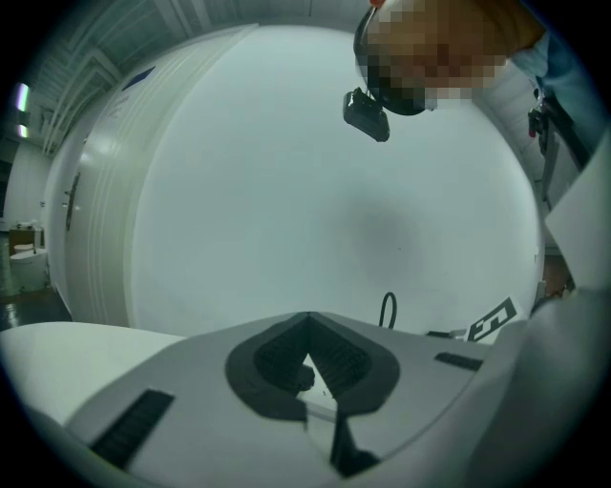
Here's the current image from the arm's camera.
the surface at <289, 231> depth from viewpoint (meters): 0.279
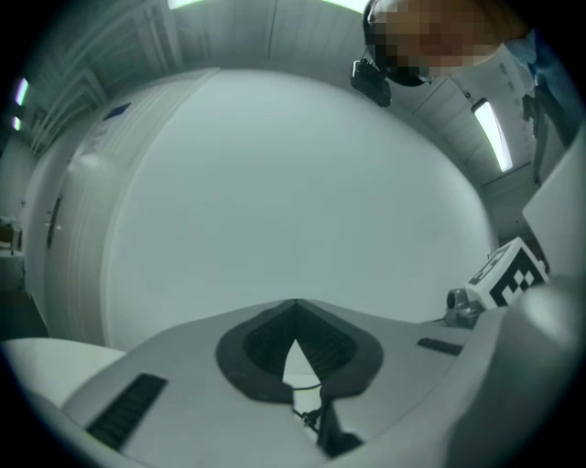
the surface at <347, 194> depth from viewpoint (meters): 0.430
